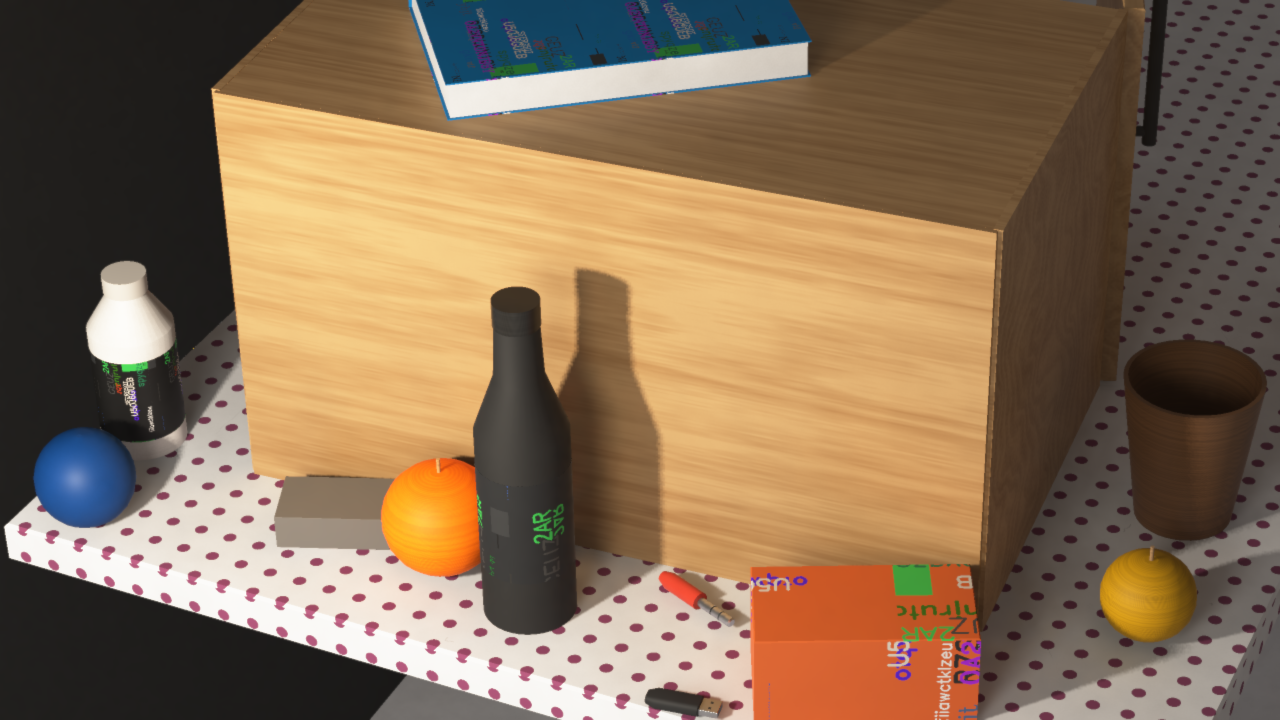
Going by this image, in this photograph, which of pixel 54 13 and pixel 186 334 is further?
pixel 186 334

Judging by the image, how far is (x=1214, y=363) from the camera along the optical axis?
2024mm

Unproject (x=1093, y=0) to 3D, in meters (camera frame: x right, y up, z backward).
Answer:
(0.390, 0.309, -2.664)

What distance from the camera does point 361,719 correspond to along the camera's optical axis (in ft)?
10.250

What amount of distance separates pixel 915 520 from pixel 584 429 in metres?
0.221

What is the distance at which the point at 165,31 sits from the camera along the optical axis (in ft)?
8.183

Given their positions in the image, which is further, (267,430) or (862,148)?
(267,430)

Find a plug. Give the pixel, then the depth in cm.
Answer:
(683,703), 187.9 cm

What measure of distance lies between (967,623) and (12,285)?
88.3 cm

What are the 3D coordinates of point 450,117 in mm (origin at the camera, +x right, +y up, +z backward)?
(-117, 149, -1905)

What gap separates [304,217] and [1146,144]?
0.689 metres

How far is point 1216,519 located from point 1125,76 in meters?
0.297

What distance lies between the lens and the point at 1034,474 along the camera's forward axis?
2008 mm

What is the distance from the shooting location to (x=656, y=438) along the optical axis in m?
1.955

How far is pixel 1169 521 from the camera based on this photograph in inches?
79.22

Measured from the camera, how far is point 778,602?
1.870 metres

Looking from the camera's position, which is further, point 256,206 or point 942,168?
point 256,206

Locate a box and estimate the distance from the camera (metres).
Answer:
[864, 642], 1.838 metres

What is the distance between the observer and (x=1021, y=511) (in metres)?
1.991
